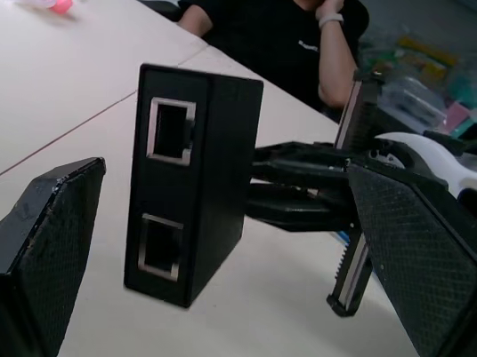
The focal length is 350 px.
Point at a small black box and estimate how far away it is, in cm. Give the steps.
Pixel: (197, 117)
Edge pixels: (171, 302), (202, 73)
Size in the image = √((202 - 171)² + (302 - 73)²) = 231 px
Real size ≈ 6.1 cm
Distance from the camera = focal length × real size / size in the image = 350 × 6.1 / 231 = 9.2 cm
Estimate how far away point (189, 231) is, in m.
0.091
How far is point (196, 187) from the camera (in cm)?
8.9
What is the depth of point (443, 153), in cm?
13.6
